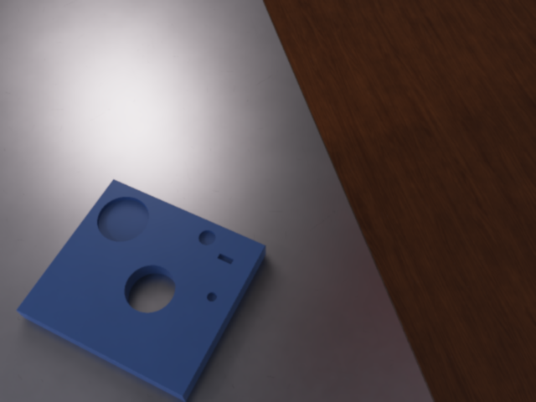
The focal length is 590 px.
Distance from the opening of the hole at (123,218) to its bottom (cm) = 0.5
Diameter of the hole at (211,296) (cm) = 0.8
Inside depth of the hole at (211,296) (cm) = 0.3
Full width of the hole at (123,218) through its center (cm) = 4.8
